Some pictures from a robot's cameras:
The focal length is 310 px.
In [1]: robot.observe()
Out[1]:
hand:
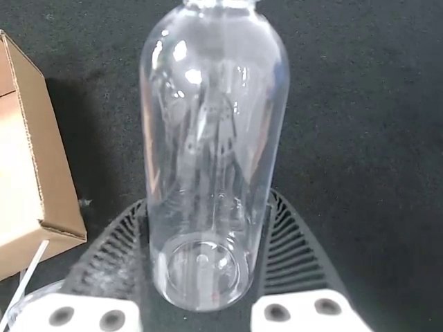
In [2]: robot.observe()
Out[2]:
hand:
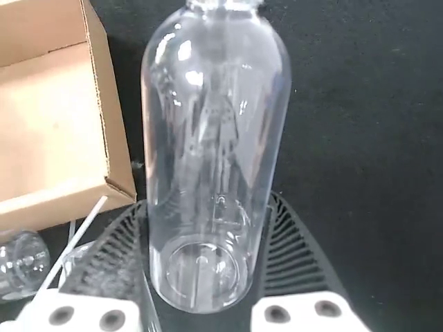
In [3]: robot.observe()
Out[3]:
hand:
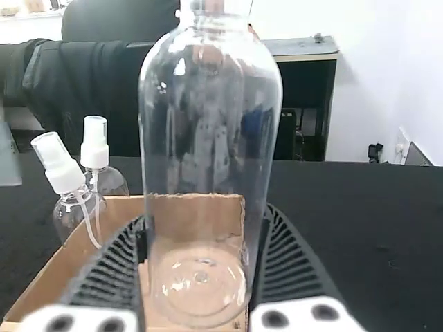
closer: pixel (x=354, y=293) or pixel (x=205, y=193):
pixel (x=205, y=193)
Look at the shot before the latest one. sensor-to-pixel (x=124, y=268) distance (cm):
12.6
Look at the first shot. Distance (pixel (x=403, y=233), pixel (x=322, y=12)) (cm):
19.3
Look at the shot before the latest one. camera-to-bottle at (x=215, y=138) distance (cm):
12.0
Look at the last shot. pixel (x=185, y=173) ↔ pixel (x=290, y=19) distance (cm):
175.1
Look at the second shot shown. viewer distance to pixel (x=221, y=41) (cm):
11.3
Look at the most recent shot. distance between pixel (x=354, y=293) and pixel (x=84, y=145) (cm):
26.2
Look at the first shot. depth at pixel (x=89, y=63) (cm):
28.1
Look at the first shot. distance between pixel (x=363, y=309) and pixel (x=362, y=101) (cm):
14.6
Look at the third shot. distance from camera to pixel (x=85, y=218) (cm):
25.4
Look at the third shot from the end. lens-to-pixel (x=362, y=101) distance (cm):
23.9
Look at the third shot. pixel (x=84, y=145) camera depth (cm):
27.8
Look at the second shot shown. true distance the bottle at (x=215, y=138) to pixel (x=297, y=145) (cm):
12.6
